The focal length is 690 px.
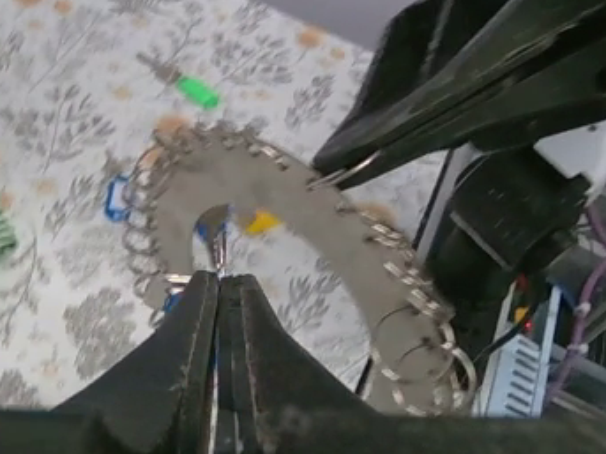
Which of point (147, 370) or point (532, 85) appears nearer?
point (147, 370)

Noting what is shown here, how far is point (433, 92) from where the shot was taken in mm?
188

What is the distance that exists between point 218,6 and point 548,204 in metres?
0.457

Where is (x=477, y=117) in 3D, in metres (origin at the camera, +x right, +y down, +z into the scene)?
(0.047, -0.030, 0.192)

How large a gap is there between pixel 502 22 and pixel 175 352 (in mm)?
135

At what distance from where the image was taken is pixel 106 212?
0.557 metres

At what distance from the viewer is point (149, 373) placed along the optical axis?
8.7 centimetres

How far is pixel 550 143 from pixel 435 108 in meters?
0.332

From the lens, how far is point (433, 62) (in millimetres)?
203

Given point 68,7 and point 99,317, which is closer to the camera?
point 99,317

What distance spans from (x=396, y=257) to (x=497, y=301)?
0.431m

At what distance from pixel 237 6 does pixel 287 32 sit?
0.068 meters

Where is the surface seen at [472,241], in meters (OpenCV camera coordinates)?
(0.128, 0.010, 0.539)

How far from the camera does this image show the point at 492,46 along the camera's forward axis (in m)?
0.186

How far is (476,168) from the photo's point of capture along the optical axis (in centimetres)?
50.9

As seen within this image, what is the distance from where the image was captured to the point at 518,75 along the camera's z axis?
0.191 metres

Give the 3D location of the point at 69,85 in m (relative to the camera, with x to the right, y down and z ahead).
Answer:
(-0.224, -0.136, 0.637)

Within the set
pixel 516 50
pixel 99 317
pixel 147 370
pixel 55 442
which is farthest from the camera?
pixel 99 317

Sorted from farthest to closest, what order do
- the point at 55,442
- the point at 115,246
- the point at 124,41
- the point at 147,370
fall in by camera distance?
the point at 124,41 > the point at 115,246 > the point at 147,370 > the point at 55,442

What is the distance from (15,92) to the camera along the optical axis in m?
0.612

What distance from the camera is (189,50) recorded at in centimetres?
71.4

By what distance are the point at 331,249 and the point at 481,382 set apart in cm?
40.3

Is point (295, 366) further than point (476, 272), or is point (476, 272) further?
point (476, 272)
